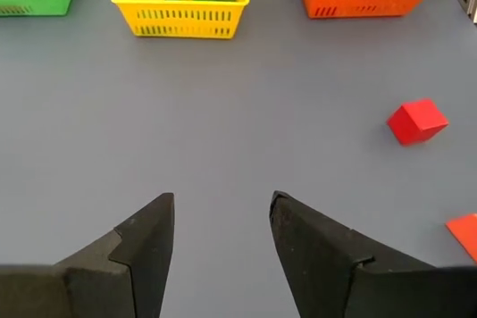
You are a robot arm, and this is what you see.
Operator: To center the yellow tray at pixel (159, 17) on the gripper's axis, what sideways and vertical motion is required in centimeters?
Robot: 5.3 left, then 9.7 up
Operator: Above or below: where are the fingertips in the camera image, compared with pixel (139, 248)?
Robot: above
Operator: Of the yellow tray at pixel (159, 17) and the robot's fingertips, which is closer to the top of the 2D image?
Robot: the yellow tray at pixel (159, 17)
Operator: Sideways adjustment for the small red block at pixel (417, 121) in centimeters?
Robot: 19.0 right
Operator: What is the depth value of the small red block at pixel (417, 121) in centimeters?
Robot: 25.9
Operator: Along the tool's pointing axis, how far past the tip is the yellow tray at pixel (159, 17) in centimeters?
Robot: 27.1
